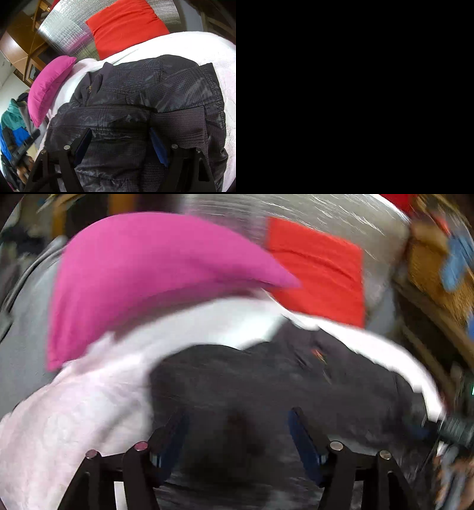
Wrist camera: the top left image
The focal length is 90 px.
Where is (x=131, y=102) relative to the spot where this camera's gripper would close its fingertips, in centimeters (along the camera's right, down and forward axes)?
(1.8, -3.8, 1.6)

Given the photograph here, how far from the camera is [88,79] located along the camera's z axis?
29.6 centimetres

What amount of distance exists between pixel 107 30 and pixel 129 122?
0.492 m

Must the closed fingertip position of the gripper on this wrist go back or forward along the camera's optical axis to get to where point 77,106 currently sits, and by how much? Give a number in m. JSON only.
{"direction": "forward", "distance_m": 0.106}

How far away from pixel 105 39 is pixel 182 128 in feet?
1.633

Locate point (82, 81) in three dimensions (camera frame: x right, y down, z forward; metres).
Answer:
(-0.133, -0.080, 0.300)

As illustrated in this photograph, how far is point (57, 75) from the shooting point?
28.2cm

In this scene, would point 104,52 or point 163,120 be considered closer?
point 163,120

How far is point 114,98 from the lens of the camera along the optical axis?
0.558 ft

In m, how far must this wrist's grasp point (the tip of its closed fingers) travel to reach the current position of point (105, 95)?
0.087

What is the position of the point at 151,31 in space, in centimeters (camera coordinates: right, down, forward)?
(14.3, -33.3, 30.1)

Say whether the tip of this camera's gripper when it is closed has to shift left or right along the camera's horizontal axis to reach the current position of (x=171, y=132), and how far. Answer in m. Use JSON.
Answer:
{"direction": "right", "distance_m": 0.062}

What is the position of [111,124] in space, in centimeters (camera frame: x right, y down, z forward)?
(-1.2, 2.7, 12.0)

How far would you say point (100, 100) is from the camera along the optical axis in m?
0.189

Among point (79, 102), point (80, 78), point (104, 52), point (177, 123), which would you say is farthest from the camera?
point (104, 52)

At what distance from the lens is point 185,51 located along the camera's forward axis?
0.155m

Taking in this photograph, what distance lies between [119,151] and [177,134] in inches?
2.94

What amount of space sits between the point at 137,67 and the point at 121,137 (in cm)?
14.3

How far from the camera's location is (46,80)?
273 millimetres

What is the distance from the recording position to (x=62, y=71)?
28.2 centimetres

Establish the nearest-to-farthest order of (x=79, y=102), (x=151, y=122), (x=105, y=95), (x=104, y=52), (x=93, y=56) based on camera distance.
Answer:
1. (x=151, y=122)
2. (x=105, y=95)
3. (x=79, y=102)
4. (x=104, y=52)
5. (x=93, y=56)

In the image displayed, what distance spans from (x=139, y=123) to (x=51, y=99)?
0.425 meters

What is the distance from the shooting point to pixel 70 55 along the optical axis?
638mm

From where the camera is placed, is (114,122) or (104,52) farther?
(104,52)

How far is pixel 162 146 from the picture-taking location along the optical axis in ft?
0.234

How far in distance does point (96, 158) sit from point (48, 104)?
0.404 metres

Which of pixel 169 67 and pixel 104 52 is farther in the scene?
pixel 104 52
